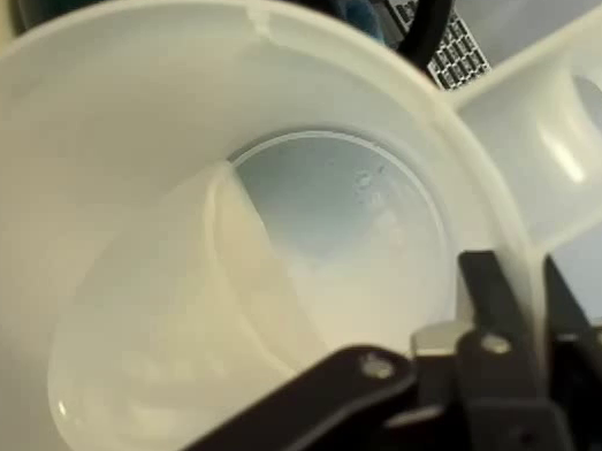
What distance separates the translucent white plastic jug located at <65, 172> from the camera? Round it. Answer in a sentence.
That's 0.20 m.

Find the depth of the surface at <310, 303>. Round it. Tell me briefly.
0.21 m or so.

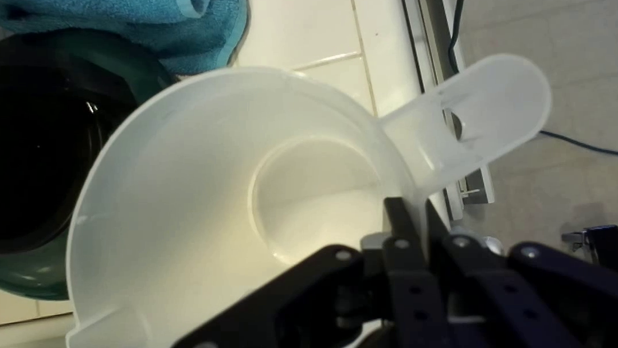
What distance separates the tiled bench located at <308, 16> from the camera? Round it. Answer in a sentence.
That's 0.37 m.

Find the depth of the surface at <270, 334>. Round it. Tell me briefly.
0.09 m or so.

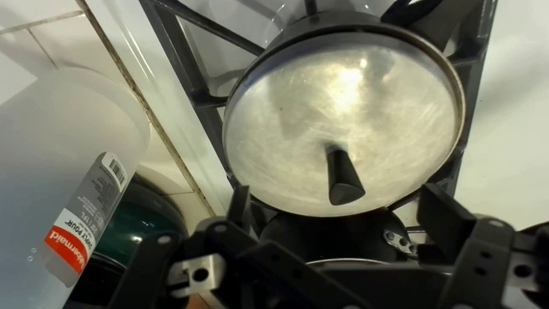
What distance separates the surface at <272, 249> from the camera? Round it. Answer in a sentence.
That's 0.10 m.

Find the depth of the burner grate located at <185, 64>. Round it. Tell me briefly.
0.29 m or so.

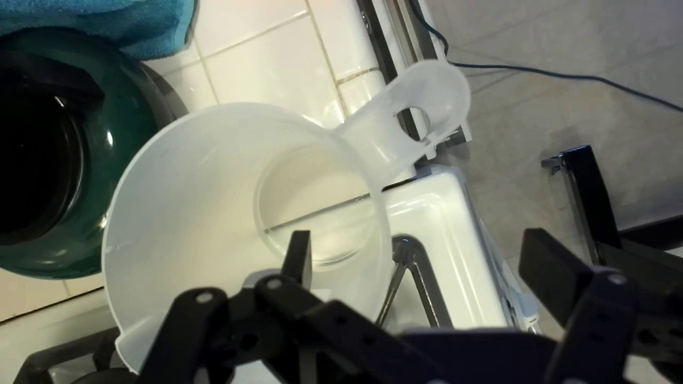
What distance separates the counter located at <266, 58> from the camera? Round it. Answer in a sentence.
That's 0.36 m.

Find the depth of the stove located at <437, 214>. Round it. Tell me briefly.
0.35 m or so.

